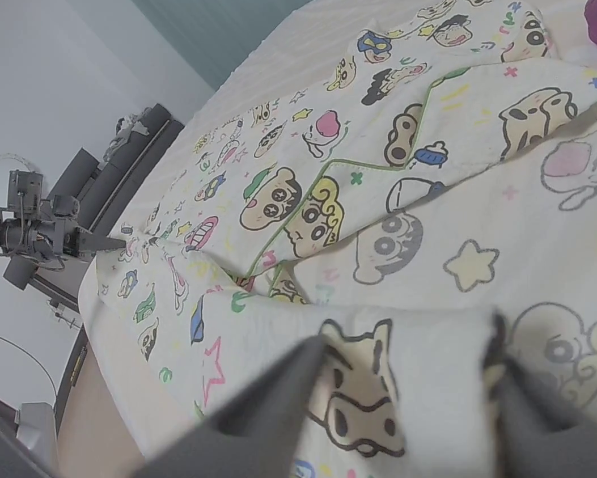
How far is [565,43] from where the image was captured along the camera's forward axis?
105 millimetres

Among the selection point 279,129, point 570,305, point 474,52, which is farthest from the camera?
point 279,129

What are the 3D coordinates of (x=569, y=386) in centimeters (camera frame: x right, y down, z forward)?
(7.2, 4.7, 5.7)

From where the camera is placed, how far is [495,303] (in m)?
0.088

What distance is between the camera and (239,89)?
0.658 meters

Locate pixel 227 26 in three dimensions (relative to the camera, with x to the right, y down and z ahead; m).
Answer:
(-0.574, -1.406, 1.735)

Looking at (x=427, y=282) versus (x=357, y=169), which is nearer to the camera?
(x=427, y=282)

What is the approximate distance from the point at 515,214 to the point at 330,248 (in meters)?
0.096

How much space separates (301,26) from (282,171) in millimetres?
715

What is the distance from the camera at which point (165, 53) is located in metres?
2.127

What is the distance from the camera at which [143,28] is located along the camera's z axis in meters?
1.976

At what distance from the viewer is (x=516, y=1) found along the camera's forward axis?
0.398ft

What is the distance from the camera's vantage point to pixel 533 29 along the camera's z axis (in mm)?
103

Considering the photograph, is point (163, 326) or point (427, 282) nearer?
point (427, 282)

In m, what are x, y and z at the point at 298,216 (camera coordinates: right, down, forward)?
(0.000, -0.013, 0.176)

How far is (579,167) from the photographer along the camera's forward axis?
80 millimetres

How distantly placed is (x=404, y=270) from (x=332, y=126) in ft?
0.482

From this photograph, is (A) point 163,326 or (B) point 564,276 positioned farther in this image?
(A) point 163,326

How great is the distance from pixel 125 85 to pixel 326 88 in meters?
2.488

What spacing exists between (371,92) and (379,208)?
130 mm

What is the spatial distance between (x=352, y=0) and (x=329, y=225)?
67.0 centimetres

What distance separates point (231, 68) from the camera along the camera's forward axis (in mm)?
2107

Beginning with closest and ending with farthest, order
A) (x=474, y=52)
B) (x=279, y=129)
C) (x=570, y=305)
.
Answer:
(x=570, y=305) → (x=474, y=52) → (x=279, y=129)
